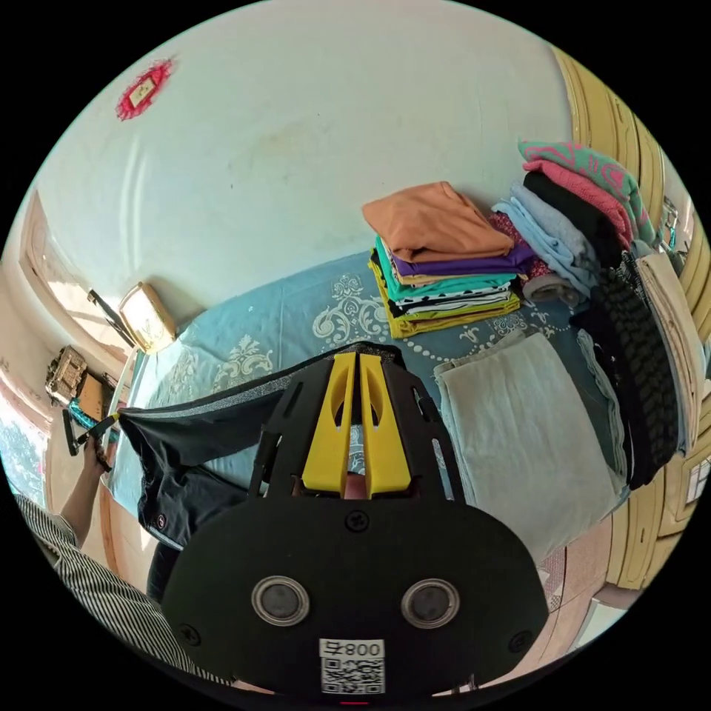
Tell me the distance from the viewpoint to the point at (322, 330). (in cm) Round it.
62 centimetres

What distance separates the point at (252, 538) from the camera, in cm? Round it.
4 centimetres

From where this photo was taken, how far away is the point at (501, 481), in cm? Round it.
28 centimetres

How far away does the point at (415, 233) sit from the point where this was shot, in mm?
357 millimetres

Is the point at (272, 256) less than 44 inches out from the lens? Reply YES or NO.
YES

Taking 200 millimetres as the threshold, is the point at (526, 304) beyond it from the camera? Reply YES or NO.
YES

